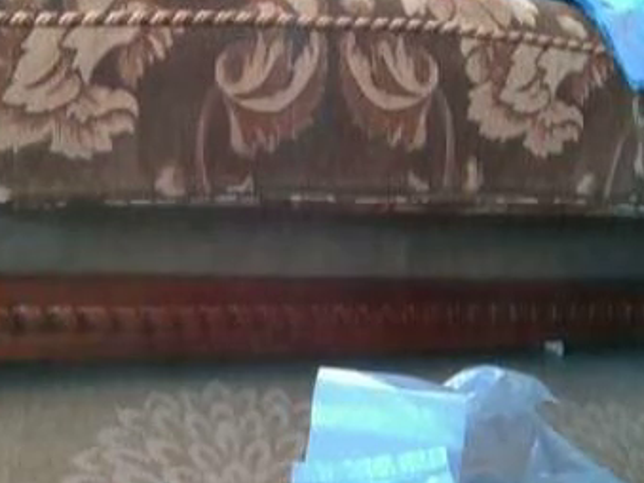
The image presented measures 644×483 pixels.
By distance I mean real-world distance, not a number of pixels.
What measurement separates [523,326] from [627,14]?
381mm

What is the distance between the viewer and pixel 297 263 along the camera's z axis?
0.89 meters

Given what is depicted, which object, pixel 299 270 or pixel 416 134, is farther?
pixel 299 270

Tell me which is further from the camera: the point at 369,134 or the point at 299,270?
the point at 299,270

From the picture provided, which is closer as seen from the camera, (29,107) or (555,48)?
(29,107)

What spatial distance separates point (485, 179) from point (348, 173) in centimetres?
19.5

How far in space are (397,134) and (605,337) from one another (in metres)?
0.55

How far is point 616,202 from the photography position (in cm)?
93.4

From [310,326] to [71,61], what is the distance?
42.2 cm

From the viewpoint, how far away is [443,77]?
81.0cm

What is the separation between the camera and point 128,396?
2.912ft

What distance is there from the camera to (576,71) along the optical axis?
0.88 meters

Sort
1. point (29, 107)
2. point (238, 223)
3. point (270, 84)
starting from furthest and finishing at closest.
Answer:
point (238, 223), point (270, 84), point (29, 107)

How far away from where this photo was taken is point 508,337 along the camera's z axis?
1.03m

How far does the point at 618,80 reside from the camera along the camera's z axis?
2.972ft

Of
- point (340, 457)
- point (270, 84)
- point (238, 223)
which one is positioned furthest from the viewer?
point (238, 223)

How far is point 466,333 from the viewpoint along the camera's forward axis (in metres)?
1.00

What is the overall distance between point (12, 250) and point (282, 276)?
35.7 cm

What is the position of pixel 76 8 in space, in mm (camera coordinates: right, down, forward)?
(-265, -187, 665)

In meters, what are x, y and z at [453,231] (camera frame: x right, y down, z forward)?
(0.197, -0.011, 0.957)

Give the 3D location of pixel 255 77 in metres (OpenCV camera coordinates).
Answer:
(-0.079, -0.143, 0.731)

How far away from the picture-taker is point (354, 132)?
0.78 meters

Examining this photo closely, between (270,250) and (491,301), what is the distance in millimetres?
375
